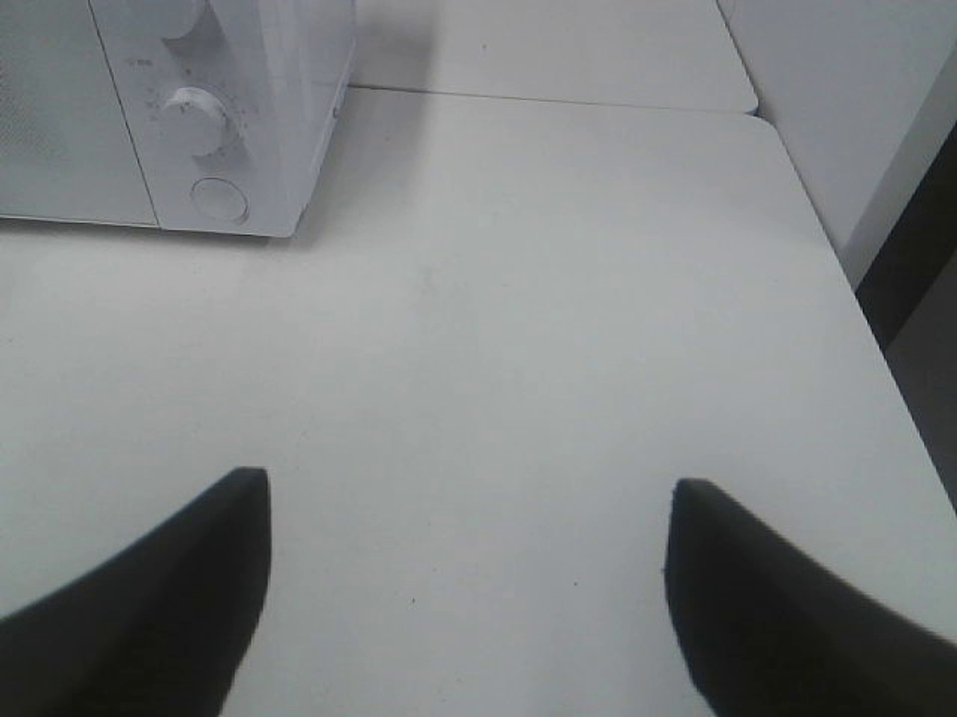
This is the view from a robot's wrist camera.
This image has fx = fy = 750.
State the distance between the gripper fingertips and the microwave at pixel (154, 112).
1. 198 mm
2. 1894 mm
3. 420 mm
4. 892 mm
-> 3
